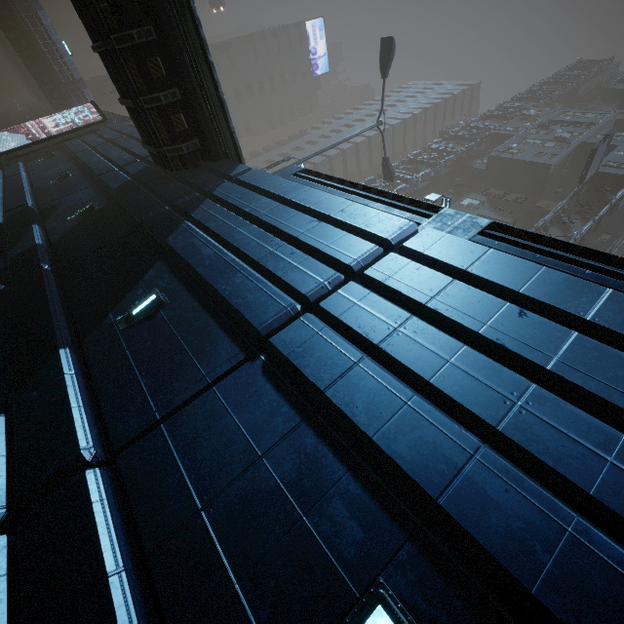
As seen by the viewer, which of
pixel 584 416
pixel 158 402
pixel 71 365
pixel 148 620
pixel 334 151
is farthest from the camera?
pixel 334 151

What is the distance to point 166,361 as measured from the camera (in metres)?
4.70

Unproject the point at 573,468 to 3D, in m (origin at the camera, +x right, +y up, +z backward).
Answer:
(2.22, -1.33, -2.65)

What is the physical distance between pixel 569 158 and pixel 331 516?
42.3 m

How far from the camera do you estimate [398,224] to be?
5785 mm

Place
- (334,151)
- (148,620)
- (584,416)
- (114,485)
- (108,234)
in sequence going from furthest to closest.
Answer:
1. (334,151)
2. (108,234)
3. (114,485)
4. (584,416)
5. (148,620)

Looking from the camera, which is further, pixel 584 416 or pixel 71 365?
pixel 71 365

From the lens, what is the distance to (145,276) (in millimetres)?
6531

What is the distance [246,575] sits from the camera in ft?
8.89

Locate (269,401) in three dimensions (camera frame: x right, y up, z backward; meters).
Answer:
(-0.53, -1.11, -3.89)

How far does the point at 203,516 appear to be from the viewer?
3.11m

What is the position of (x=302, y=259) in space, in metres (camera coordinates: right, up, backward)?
(-0.16, 0.93, -5.55)

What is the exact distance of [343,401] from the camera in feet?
11.4

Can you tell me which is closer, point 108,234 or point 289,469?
point 289,469

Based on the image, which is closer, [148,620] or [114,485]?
[148,620]

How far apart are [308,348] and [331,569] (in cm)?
225

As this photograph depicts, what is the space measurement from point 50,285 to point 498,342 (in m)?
8.42

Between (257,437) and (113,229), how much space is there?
787 centimetres

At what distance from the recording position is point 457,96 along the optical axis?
2416 inches

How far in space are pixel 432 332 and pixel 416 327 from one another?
20 centimetres

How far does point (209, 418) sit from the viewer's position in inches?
152

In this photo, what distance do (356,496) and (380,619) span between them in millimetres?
862

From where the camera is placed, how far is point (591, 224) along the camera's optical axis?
76.1ft
